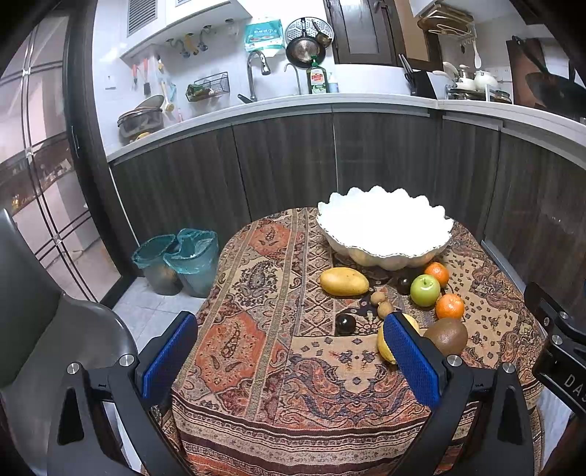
The spot at (x=212, y=193) from the spot at (x=184, y=377), distance (mm)? Roughly is fine.
889 mm

Out of the spot at (x=203, y=237) and the spot at (x=207, y=306), which is closer in?
the spot at (x=207, y=306)

Which of these two is further from the camera: the spot at (x=440, y=212), the spot at (x=212, y=193)?
the spot at (x=212, y=193)

How distant is the spot at (x=337, y=220) from the spot at (x=207, y=306) (mm)? Roughly is fine.
325 mm

Is the spot at (x=337, y=220) further away from the camera than the spot at (x=382, y=153)? Write 1 for yes and 0 for no.
0

Give me the depth of the spot at (x=184, y=377). I need it in mm. Roughly is fine.
238 mm

If you measured straight from the spot at (x=203, y=237) to the spot at (x=382, y=153) with a ruler, what would you get (mm)? Roughly is fine.
927 mm

